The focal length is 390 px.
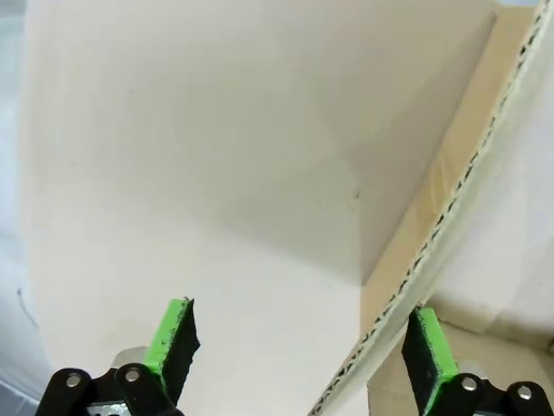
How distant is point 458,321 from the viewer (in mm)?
316

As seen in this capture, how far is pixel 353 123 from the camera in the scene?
26.1 centimetres

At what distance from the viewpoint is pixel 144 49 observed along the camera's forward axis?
0.262m

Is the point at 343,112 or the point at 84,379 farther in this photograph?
the point at 343,112

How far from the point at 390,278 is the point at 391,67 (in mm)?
149

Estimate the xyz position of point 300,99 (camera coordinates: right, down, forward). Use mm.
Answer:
(16, -75, 261)

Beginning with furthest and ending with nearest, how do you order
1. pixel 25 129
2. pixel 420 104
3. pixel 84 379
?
pixel 25 129, pixel 420 104, pixel 84 379

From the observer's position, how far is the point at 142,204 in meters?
0.321

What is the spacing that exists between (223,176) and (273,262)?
0.083m

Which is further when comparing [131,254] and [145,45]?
[131,254]

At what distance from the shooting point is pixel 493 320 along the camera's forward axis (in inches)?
12.21

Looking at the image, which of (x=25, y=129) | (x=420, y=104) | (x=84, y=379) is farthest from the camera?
(x=25, y=129)

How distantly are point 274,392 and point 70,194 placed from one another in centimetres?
30.0

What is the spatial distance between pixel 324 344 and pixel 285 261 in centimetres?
10.0

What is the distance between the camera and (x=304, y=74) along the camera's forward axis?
0.828 feet

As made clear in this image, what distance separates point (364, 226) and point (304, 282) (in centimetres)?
7.3

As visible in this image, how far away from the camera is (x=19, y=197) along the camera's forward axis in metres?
0.346

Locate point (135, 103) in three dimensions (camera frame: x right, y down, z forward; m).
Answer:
(-0.109, -0.081, 0.282)

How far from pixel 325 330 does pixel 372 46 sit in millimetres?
246

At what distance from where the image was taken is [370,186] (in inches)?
10.97

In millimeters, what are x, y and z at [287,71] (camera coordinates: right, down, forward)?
(7, -93, 254)

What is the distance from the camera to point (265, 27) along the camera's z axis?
24.2 cm

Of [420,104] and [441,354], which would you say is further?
[420,104]
